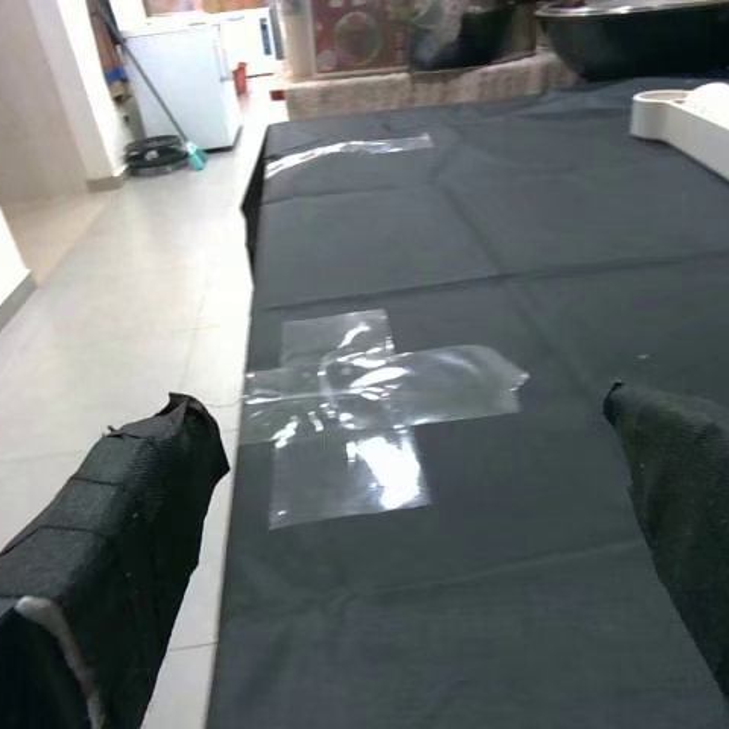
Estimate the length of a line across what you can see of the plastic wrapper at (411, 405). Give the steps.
True size ≈ 12.6 cm
Edges: (242, 430), (515, 390)
Size in the image = sqrt((515 - 242)^2 + (430 - 390)^2) = 276 px
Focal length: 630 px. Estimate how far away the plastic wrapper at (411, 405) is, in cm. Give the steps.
Depth = focal length * true size / size in the image = 630 * 12.6 / 276 = 28.8 cm
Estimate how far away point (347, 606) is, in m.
0.200
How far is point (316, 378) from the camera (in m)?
0.314
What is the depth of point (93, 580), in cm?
6.4
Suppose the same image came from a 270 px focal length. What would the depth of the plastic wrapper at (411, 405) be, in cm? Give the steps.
Depth = focal length * true size / size in the image = 270 * 12.6 / 276 = 12.3 cm
